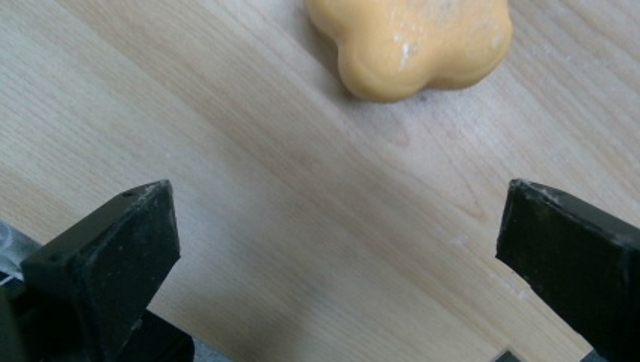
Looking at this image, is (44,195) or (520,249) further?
(44,195)

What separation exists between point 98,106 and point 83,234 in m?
0.078

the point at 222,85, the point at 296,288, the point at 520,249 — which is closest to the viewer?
the point at 520,249

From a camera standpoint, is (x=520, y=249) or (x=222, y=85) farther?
(x=222, y=85)

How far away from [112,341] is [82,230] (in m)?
0.023

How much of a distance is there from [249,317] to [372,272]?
0.057 m

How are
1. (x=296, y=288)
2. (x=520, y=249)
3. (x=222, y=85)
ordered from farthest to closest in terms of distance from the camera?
1. (x=296, y=288)
2. (x=222, y=85)
3. (x=520, y=249)

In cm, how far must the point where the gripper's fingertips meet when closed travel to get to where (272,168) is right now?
3.4

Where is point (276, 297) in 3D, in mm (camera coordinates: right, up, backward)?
(-18, -51, -141)

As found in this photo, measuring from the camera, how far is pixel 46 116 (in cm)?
11.9

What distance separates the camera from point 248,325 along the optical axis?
0.470 ft

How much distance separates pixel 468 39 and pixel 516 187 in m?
0.043

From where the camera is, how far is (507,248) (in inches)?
3.35

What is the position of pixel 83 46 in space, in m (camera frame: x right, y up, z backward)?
(-0.083, 0.048, -0.115)

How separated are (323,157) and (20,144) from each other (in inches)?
4.45

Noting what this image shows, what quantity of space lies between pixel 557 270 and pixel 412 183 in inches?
2.63

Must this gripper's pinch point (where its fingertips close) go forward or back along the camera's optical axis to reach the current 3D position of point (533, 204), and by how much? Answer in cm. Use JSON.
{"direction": "back", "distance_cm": 3.7}

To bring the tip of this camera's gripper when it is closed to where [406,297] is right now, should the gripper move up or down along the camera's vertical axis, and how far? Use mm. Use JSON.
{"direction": "down", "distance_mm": 45}

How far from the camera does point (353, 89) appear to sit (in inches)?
4.02

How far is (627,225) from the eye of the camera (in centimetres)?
6.3

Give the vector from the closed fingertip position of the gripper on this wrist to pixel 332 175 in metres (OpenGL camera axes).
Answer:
(-0.004, 0.009, -0.018)

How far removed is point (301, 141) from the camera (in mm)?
127

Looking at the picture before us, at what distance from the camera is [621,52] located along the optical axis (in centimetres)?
12.7

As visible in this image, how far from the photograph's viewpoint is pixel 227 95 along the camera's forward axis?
122mm

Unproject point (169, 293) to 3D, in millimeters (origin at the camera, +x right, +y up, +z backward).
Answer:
(-63, -48, -138)

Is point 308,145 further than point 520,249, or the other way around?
point 308,145

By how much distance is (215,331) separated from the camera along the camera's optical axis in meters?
0.143
